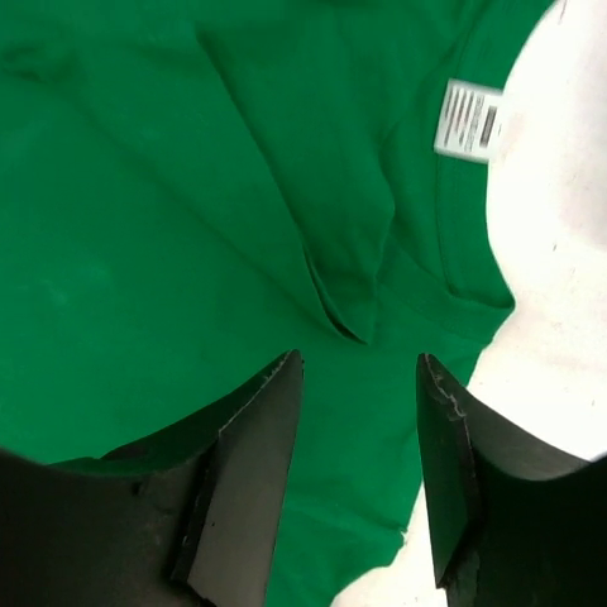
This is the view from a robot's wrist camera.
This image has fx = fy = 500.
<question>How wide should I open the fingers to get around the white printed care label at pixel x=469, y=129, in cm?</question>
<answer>~2.9 centimeters</answer>
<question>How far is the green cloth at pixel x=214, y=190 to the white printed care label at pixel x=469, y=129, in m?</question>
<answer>~0.122 meters</answer>
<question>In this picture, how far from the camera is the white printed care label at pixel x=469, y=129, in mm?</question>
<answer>~228 millimeters</answer>
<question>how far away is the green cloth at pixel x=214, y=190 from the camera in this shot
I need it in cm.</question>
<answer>~23.1 centimeters</answer>
